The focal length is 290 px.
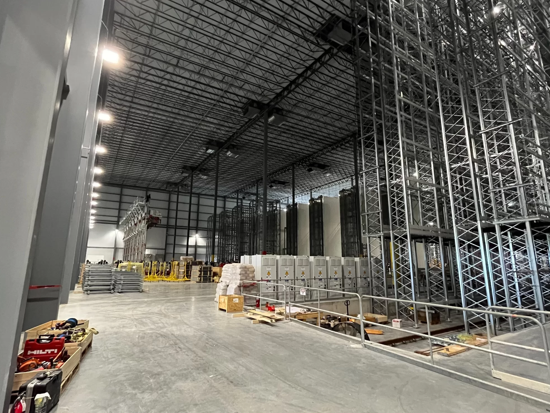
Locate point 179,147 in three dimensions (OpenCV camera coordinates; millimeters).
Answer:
(-9470, -5899, 28977)

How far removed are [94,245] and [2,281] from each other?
138 feet

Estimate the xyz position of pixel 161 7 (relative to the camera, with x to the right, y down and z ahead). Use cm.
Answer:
(-578, -1013, 1486)

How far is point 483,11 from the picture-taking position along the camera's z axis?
12.5 m

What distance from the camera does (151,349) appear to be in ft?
19.1

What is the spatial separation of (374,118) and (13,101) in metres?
13.0

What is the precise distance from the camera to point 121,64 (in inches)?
674

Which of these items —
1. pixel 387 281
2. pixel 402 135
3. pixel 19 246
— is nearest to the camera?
pixel 19 246

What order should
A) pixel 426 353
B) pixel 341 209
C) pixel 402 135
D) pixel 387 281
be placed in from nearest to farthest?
pixel 426 353 → pixel 402 135 → pixel 387 281 → pixel 341 209

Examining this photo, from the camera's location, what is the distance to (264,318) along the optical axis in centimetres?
854

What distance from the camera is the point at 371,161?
19449mm

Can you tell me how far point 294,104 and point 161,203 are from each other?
29.0 metres

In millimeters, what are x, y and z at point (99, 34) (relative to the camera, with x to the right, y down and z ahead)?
(-2856, -2787, 4754)

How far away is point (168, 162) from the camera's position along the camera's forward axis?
33.5 metres

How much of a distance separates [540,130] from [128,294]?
811 inches

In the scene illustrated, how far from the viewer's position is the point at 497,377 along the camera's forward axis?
14.8 feet

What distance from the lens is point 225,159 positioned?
32553mm

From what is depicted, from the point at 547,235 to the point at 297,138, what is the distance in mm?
20405

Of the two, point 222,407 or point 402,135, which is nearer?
point 222,407

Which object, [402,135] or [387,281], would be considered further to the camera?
[387,281]

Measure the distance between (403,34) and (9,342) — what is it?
15.4 meters

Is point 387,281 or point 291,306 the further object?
point 387,281

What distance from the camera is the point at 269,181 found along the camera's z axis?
3789 centimetres
